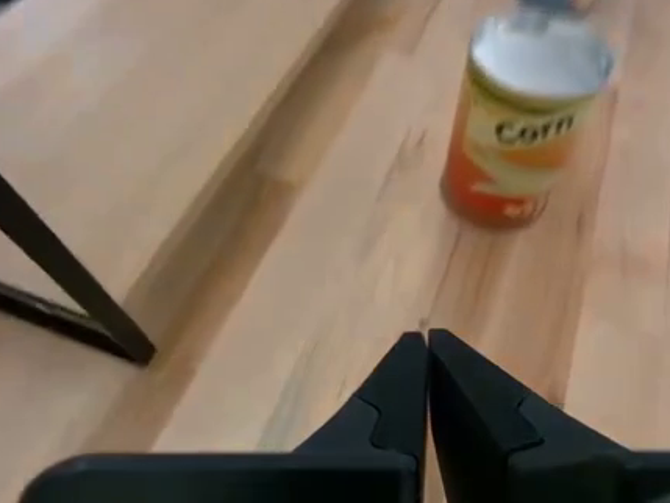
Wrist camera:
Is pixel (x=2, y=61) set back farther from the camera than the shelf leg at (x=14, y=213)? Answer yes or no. Yes.
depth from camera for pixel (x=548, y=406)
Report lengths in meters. Depth: 0.067 m.
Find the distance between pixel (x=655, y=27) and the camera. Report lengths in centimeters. It's about 40.1 cm away.
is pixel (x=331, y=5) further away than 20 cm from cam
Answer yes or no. Yes.
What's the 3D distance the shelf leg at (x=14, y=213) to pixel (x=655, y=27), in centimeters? Around 47.0 cm, point to point.
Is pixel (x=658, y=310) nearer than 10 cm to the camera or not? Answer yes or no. No.
